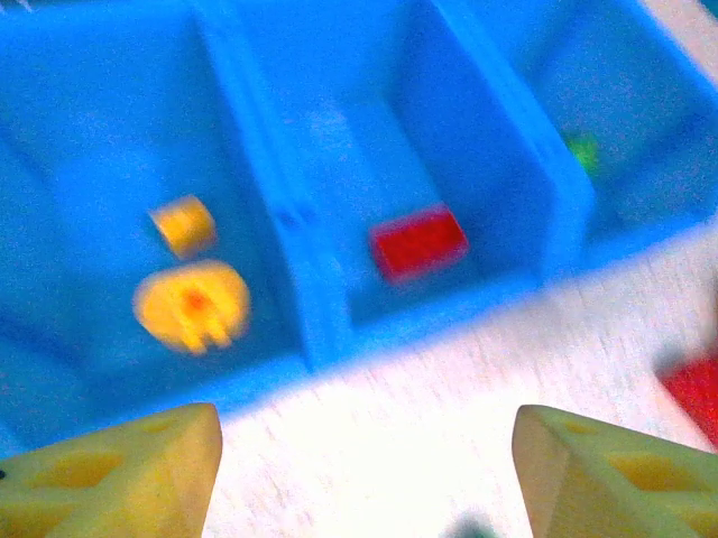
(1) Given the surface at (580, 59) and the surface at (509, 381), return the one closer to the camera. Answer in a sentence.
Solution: The surface at (509, 381) is the nearer one.
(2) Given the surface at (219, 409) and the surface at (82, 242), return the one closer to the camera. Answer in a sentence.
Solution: The surface at (219, 409) is the nearer one.
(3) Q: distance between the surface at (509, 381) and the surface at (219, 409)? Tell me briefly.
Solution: Roughly 19.6 cm.
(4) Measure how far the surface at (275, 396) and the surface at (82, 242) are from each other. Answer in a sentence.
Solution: It's about 17.1 cm.
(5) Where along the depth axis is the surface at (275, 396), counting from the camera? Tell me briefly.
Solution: Somewhere near 28.0 cm.
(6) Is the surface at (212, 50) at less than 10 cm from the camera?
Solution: no
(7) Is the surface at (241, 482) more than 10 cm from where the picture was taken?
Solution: yes
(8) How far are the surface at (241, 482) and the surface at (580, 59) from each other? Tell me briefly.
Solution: Best guess: 42.5 cm.
